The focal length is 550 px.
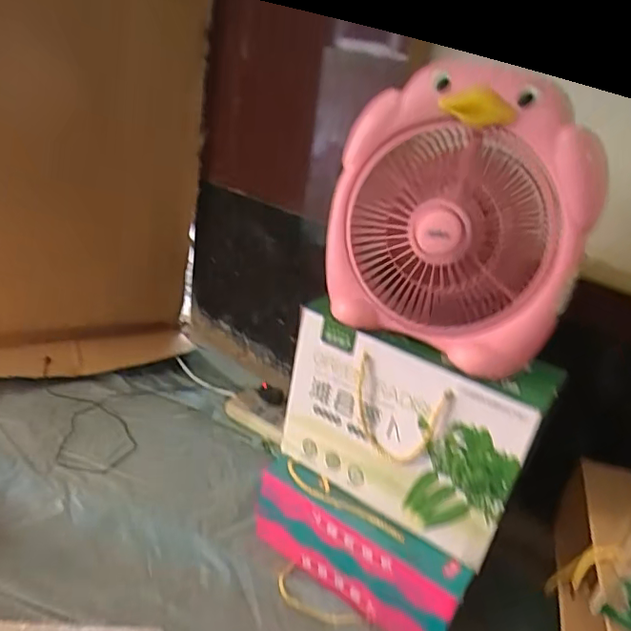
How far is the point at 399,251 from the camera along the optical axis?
0.735 m

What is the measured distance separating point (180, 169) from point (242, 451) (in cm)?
57.8

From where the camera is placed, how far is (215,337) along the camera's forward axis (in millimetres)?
1418

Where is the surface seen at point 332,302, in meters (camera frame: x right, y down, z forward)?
(0.024, -0.019, 0.811)

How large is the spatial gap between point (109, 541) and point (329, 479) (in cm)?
36.4

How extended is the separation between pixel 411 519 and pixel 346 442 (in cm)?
14.5

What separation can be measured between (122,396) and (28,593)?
0.498 m

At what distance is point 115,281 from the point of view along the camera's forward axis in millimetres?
1292

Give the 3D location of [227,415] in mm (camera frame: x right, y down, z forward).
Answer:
(-192, 216, 1205)

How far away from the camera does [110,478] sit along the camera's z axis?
103.9 cm

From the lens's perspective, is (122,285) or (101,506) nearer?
(101,506)

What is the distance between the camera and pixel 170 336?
4.539 ft

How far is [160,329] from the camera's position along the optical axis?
4.614ft

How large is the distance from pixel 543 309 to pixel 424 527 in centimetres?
35.5

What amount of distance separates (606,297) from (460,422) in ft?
0.873

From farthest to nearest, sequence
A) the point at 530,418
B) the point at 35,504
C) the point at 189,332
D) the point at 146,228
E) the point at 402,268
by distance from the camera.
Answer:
the point at 189,332 > the point at 146,228 > the point at 35,504 > the point at 402,268 > the point at 530,418

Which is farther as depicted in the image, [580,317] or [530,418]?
[580,317]

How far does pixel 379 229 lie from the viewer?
2.435 ft

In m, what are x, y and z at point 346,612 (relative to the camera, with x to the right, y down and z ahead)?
(0.047, 0.446, 0.833)

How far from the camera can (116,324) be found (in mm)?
1381

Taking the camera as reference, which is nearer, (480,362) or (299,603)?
(480,362)

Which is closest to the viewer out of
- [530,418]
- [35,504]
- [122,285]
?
[530,418]

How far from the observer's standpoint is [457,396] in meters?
0.720
